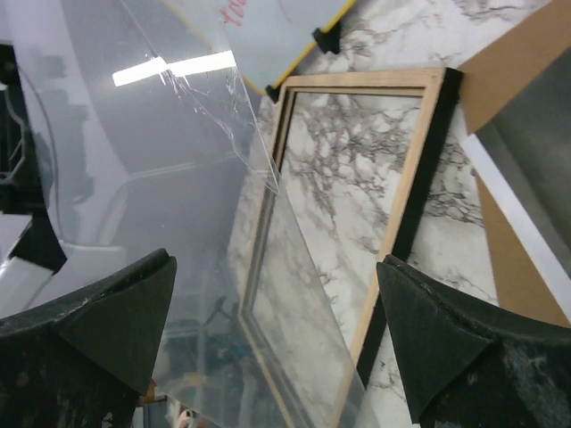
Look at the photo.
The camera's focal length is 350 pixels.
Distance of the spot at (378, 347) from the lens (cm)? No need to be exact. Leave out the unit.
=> 34
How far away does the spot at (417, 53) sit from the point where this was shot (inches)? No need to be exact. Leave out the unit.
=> 13
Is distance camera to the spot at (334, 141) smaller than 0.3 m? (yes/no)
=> no
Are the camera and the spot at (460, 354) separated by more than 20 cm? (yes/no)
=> no
